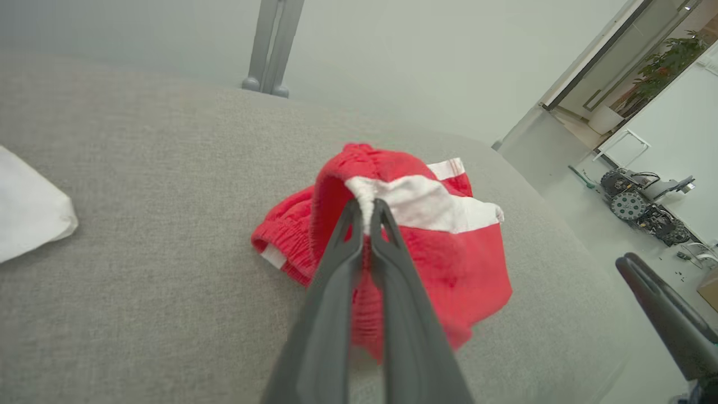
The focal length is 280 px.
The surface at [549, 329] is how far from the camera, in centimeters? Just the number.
31.2
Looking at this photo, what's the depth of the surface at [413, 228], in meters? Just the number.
0.127
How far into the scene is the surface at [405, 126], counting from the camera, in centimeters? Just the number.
51.5
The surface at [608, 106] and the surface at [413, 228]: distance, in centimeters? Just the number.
511.6
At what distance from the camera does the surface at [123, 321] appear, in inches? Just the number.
6.0
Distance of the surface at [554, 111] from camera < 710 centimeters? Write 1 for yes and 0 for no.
1
